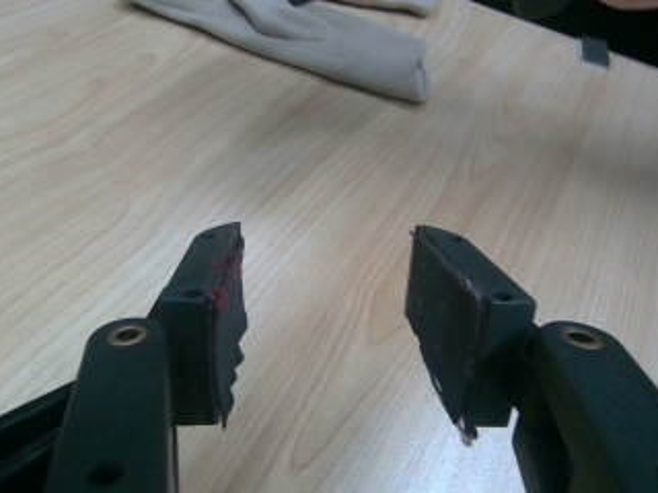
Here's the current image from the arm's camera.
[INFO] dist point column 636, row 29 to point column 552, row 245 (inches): 11.7
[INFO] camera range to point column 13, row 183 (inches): 8.0
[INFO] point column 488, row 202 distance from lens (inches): 10.0
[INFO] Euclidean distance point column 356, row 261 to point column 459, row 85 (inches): 7.4
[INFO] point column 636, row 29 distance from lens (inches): 16.4
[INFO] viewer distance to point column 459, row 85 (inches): 13.0
